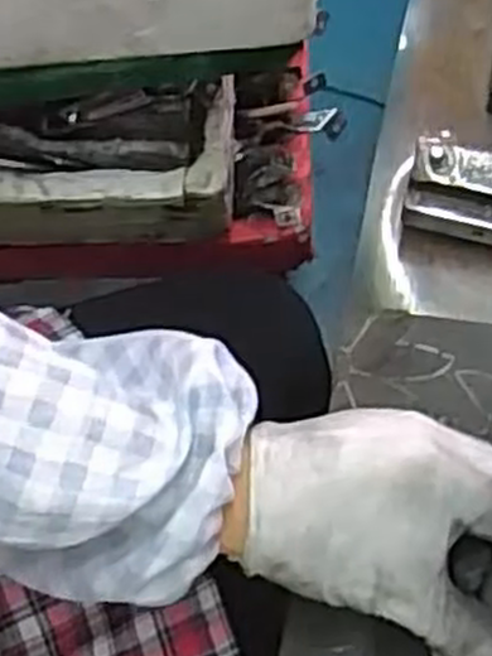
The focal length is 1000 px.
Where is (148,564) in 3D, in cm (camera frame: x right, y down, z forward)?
(-3.4, 8.2, 35.9)

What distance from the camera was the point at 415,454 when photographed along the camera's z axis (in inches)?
14.18

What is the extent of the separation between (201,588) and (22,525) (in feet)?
0.511

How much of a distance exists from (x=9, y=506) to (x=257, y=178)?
43.6 centimetres

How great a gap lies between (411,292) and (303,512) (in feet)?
0.461

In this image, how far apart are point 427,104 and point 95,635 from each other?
0.308 meters

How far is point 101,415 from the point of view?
1.217ft

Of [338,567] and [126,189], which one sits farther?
[126,189]

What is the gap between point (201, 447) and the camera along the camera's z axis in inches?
14.68

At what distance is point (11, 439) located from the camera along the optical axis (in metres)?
0.356

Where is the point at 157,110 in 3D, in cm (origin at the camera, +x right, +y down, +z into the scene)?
(-6.0, -14.8, 67.2)

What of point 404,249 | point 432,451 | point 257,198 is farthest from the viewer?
point 257,198

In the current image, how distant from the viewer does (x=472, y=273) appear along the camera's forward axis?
472 mm

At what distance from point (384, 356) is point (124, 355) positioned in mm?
120

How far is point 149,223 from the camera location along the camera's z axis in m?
0.663

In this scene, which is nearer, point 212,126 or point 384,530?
point 384,530

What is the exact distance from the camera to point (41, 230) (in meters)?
0.669

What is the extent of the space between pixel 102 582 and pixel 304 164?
437mm

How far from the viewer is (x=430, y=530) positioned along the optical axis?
1.186ft

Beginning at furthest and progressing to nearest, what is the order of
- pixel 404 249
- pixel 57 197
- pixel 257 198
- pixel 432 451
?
pixel 257 198 > pixel 57 197 > pixel 404 249 > pixel 432 451

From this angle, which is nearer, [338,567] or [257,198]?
[338,567]

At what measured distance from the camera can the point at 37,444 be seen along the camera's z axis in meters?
0.359

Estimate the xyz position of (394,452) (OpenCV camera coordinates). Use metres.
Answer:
(0.054, 0.044, 0.363)
